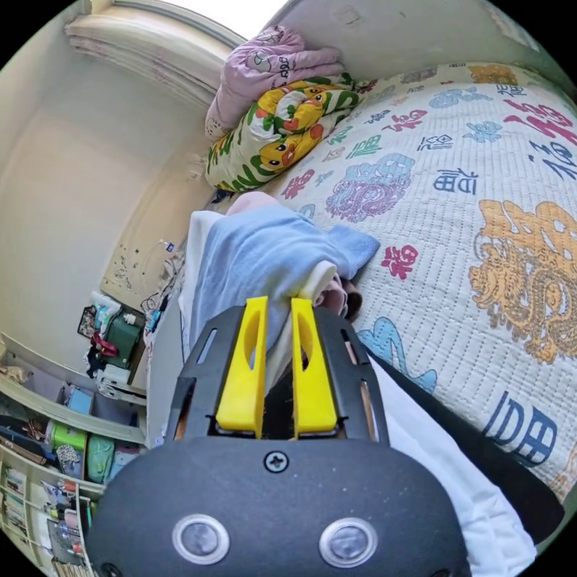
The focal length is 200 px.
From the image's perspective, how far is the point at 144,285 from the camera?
231.0 cm

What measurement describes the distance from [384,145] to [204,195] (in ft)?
7.966

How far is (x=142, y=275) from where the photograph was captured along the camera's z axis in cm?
227.5

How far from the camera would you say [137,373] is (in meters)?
1.920

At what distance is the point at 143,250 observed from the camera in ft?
7.315

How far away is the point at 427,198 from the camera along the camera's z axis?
1.138 ft

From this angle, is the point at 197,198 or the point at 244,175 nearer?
the point at 244,175

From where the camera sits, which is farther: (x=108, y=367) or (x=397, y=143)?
(x=108, y=367)

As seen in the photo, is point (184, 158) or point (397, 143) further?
point (184, 158)

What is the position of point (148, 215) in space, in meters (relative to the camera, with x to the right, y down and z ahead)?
(-1.759, -0.962, 2.171)

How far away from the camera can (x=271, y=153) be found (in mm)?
889

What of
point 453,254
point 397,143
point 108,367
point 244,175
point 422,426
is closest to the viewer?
point 422,426

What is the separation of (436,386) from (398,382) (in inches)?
2.23

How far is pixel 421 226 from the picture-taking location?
337mm

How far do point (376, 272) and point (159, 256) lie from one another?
269.1 centimetres

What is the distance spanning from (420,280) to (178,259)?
2258 mm

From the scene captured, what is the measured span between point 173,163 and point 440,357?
3056 millimetres

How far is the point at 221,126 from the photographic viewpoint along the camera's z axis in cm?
121.7

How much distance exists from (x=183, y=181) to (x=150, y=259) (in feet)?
3.559

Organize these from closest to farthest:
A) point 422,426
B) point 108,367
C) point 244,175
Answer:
point 422,426, point 244,175, point 108,367

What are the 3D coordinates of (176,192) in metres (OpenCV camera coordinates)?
(-1.403, -1.253, 2.247)

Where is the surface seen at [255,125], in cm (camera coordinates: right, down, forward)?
(-15.1, -79.3, 81.7)

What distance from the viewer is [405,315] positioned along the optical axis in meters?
0.298
